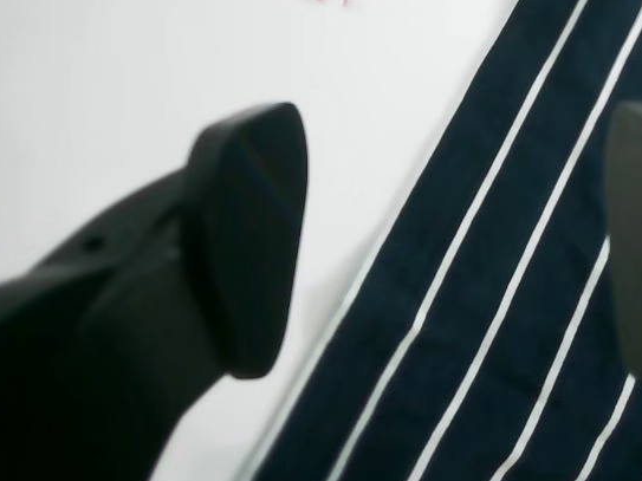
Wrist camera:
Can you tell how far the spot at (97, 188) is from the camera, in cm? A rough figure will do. I'd say 27cm.
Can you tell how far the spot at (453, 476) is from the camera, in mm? 230mm.
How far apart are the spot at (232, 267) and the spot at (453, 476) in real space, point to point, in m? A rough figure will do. Roughly 0.17m in a straight line.
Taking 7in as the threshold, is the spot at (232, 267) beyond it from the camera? No.
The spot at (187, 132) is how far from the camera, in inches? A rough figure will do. The spot at (187, 132) sits about 11in away.
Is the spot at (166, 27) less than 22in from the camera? Yes.
